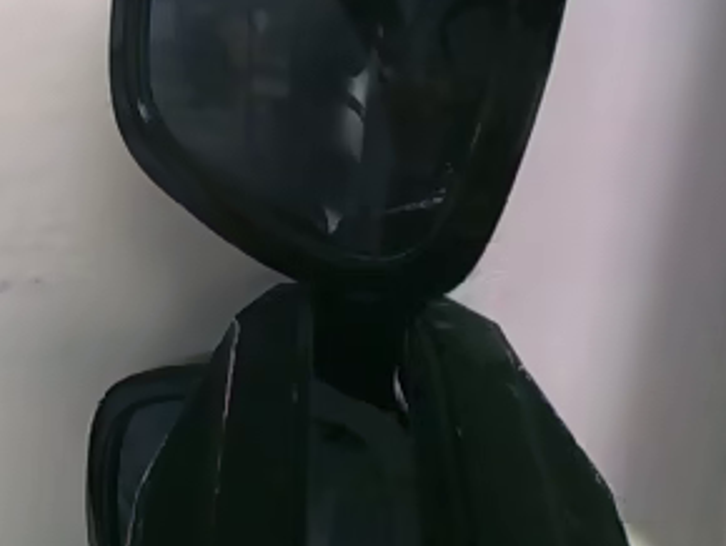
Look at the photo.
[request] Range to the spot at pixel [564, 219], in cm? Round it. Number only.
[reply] 24
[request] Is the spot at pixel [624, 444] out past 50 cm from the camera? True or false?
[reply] false
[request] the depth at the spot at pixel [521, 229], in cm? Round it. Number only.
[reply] 24
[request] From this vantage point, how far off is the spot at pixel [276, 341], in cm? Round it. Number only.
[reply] 12
